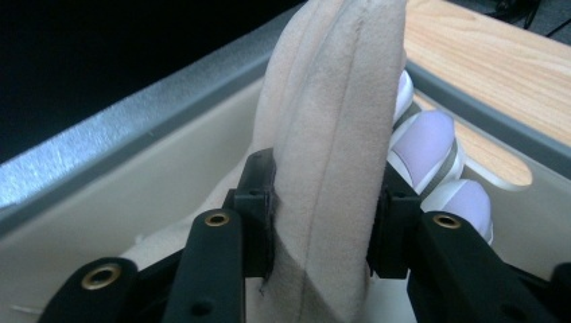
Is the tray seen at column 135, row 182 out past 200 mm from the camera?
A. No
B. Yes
A. No

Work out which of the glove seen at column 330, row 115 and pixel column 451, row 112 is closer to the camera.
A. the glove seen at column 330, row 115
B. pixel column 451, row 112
A. the glove seen at column 330, row 115

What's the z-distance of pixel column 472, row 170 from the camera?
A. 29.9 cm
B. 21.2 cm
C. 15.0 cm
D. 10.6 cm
C. 15.0 cm

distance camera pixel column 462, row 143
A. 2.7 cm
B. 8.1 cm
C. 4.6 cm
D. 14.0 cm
D. 14.0 cm

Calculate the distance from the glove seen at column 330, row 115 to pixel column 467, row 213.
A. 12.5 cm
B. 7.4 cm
B. 7.4 cm

